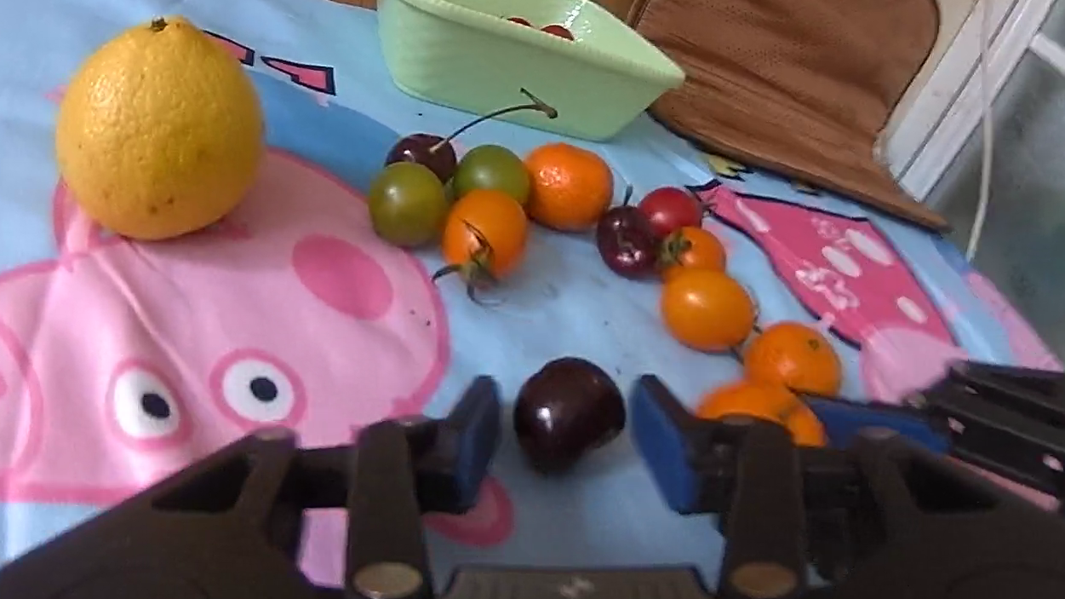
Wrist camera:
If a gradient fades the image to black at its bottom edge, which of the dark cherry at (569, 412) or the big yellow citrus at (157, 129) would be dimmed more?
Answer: The dark cherry.
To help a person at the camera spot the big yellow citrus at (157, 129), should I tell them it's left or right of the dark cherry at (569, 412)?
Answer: Left.
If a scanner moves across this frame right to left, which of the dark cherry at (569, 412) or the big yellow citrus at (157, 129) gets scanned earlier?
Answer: The dark cherry.
